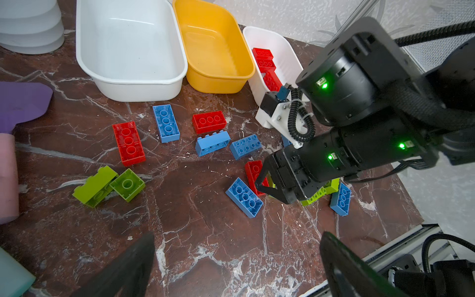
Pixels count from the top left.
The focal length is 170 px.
Is the blue brick at (240, 193) positioned nearer to the camera than the yellow tub at (221, 67), or farther away from it? Answer with closer or farther.
=> closer
If the gripper moves to the left, does it get farther from the yellow tub at (221, 67)? Return a boolean.
=> False
Would the white tub at (129, 44) have to shift to the right or to the left to be centred horizontally in the shot?
=> right
In the camera image, which side of the hand is the red lego at (131, 150) on: right or left?
=> left
What depth direction, closer to the camera or farther from it, takes the yellow tub at (221, 67) to the red lego at (131, 150)?
=> closer
Compared to the blue brick at (240, 193), does the white tub at (129, 44) lie to the left or the right in this wrist-camera image?
=> left
